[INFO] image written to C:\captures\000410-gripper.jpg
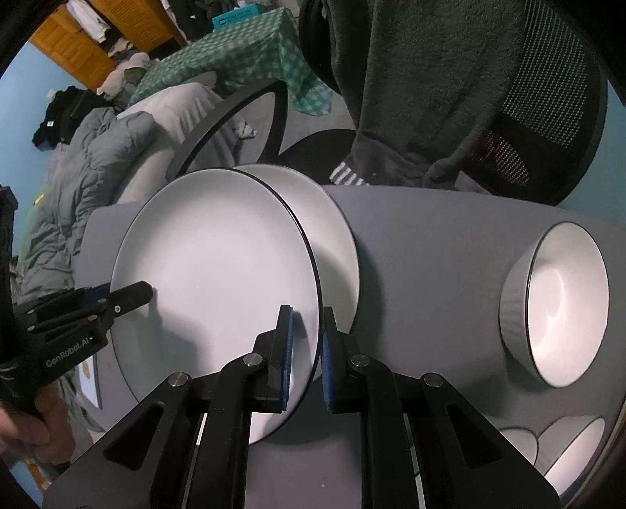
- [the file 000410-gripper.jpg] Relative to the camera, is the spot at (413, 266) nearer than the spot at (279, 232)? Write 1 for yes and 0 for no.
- 0
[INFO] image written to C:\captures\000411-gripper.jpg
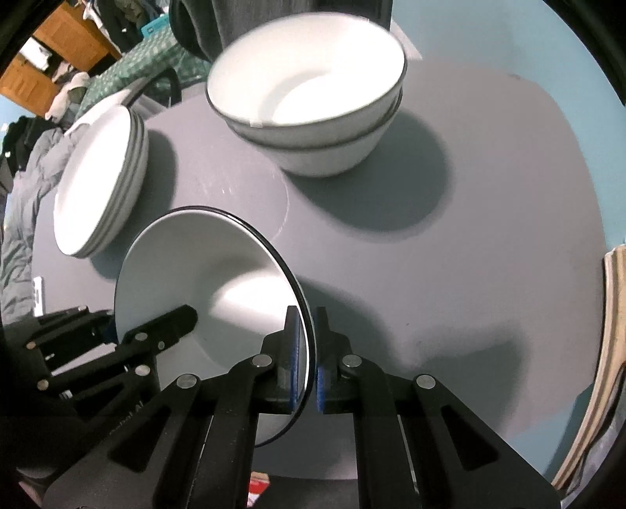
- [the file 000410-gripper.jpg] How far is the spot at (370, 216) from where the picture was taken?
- around 18 cm
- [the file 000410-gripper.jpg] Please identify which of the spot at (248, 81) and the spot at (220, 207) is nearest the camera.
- the spot at (220, 207)
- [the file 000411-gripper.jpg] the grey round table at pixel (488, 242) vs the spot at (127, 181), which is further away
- the spot at (127, 181)
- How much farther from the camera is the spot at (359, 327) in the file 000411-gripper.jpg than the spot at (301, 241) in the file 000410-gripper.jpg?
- 8 cm
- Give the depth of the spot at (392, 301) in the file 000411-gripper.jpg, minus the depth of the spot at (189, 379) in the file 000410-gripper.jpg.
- 12 cm
